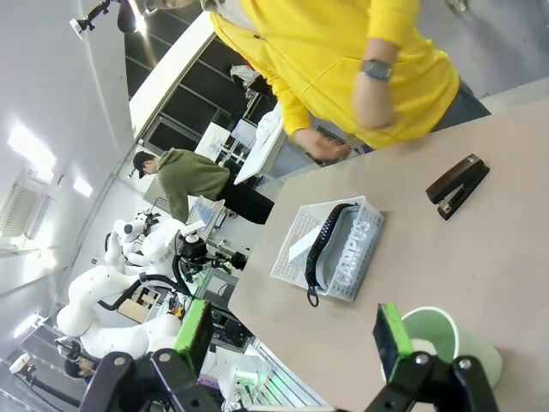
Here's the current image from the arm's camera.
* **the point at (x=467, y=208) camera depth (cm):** 45.3
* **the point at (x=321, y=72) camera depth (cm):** 64.1
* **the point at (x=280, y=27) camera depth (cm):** 59.1
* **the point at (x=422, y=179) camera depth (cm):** 60.7
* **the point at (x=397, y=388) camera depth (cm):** 8.0
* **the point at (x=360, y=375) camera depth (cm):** 52.8
